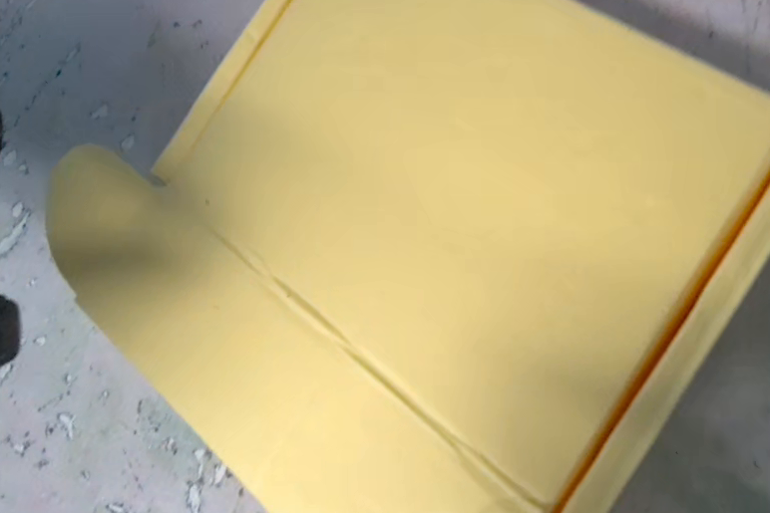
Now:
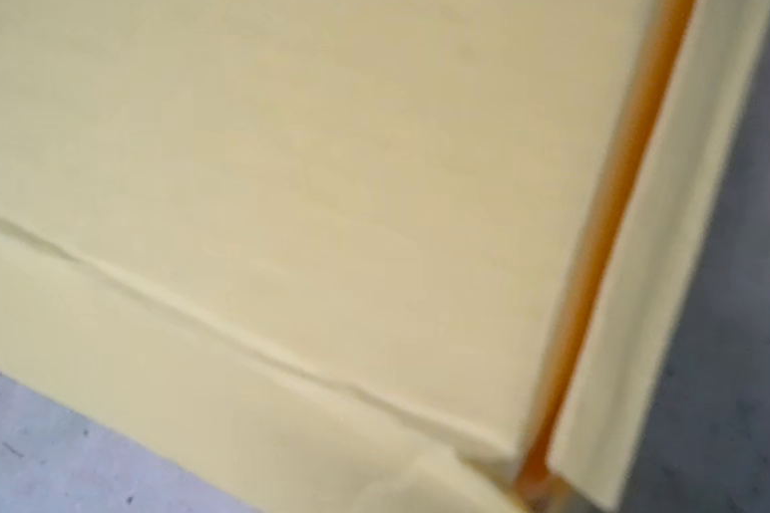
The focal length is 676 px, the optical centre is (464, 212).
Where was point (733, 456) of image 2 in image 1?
[759, 435]
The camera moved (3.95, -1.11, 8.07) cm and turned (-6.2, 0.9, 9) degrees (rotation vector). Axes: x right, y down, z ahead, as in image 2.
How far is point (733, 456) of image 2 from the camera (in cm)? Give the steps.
In image 1: (759, 435)
Lens distortion: small, but non-square pixels can throw off triangulation
Depth by eye ≈ 9.8 cm
